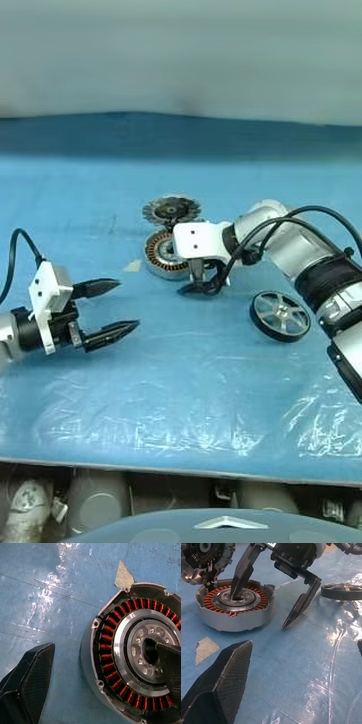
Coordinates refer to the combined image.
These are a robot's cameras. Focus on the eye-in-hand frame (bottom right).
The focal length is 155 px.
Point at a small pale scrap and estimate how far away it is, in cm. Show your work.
Pixel: (206, 649)
Endpoints: (195, 655), (214, 641)
Size in the image = √((214 − 195)² + (655 − 641)²) = 24 px
True size ≈ 2.4 cm
Depth = focal length × true size ÷ size in the image = 155 × 2.4 ÷ 24 = 15.5 cm
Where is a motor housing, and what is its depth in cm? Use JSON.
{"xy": [235, 608], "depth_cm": 17.8}
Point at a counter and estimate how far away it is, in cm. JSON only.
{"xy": [327, 665], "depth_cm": 16.8}
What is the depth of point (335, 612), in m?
0.256
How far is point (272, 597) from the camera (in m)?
0.200
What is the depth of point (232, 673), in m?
0.072
